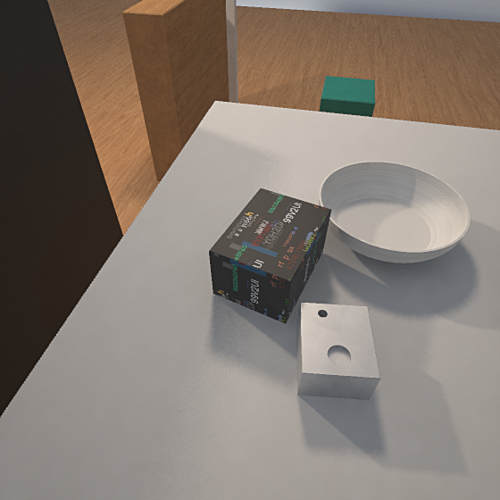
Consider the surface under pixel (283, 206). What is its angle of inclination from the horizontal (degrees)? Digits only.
0
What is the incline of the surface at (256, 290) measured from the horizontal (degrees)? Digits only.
90
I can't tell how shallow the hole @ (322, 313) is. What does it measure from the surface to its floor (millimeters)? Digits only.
9
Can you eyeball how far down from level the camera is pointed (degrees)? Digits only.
45
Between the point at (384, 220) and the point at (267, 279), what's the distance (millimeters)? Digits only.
220
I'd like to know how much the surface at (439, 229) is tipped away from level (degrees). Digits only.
39
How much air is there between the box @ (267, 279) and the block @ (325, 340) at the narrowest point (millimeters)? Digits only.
10
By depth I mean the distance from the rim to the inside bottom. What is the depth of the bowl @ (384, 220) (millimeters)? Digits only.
41
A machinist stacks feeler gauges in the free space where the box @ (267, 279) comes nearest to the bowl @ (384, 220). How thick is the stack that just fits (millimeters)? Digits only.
5
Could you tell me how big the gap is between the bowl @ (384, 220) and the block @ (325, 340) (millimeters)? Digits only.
75
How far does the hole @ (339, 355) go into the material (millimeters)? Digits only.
4
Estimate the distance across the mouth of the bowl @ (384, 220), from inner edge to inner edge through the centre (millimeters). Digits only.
168
